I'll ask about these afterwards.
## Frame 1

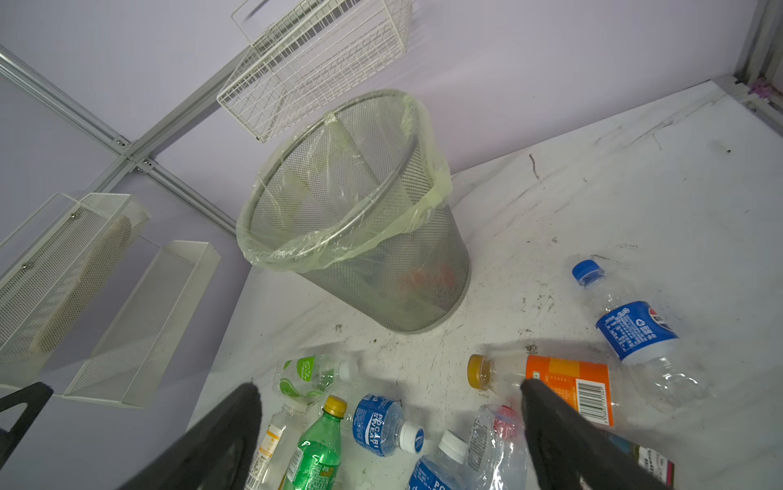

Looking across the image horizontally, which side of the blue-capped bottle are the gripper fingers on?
left
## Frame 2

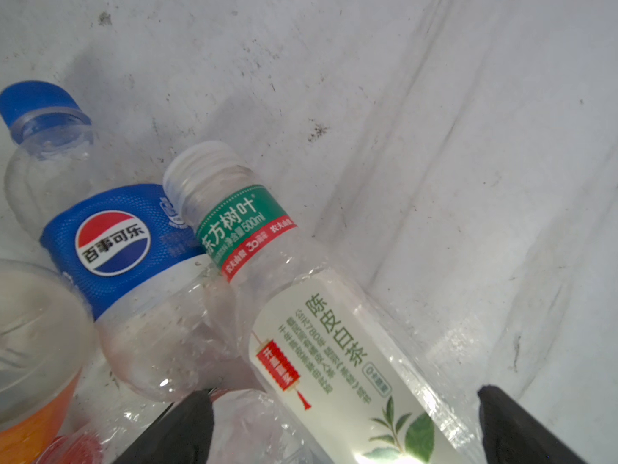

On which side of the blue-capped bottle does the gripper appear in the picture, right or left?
right
